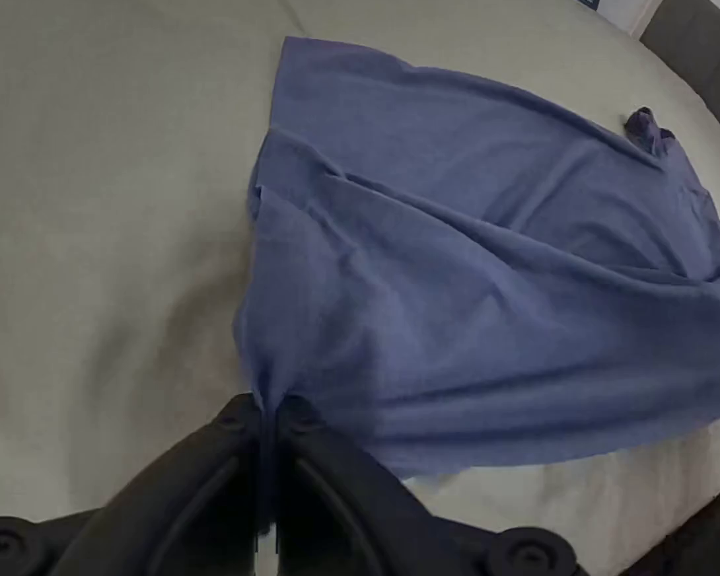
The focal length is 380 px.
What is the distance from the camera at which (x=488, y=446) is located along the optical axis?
183 mm

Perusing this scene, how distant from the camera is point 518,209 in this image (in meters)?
0.245

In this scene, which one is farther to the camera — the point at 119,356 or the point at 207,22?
the point at 207,22

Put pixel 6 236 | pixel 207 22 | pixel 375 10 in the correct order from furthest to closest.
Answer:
pixel 375 10 > pixel 207 22 > pixel 6 236

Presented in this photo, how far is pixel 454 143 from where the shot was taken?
25.3 cm

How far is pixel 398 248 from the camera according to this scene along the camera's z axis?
0.660ft

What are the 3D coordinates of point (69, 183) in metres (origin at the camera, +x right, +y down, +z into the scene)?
(-0.167, -0.059, 0.165)

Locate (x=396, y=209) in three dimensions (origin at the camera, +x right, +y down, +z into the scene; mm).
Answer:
(21, -43, 206)

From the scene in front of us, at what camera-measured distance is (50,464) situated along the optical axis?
113 millimetres

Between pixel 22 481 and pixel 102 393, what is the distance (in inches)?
2.40

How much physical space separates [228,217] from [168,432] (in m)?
0.112

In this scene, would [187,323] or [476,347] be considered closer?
[187,323]

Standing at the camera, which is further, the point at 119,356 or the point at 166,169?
the point at 166,169

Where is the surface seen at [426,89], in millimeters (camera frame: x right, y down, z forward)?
(59, -154, 270)

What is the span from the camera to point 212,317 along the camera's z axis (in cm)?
16.4

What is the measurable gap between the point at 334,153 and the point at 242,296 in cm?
10.7

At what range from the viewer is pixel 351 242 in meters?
0.196

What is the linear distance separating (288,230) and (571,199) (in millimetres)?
224

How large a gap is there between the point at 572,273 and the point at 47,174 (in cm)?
34.1

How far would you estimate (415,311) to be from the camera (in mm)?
189

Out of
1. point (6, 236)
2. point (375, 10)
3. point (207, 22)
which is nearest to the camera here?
point (6, 236)

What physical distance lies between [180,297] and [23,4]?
1.442ft

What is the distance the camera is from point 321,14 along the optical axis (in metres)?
0.304
